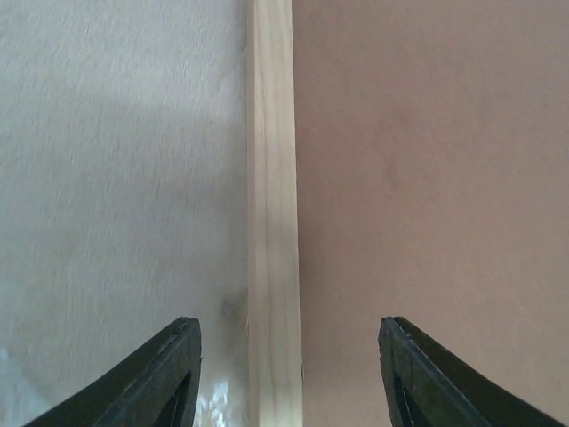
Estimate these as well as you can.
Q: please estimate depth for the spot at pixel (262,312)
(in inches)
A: 5.0 inches
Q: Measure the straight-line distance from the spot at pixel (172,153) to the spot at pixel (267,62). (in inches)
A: 2.2 inches
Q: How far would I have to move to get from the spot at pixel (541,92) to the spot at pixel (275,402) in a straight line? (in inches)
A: 8.1 inches
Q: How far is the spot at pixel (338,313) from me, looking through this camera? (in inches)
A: 5.3 inches
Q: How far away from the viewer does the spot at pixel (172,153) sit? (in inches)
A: 5.1 inches
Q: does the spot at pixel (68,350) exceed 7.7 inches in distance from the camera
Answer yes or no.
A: No
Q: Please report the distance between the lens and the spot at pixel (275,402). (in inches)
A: 4.8 inches
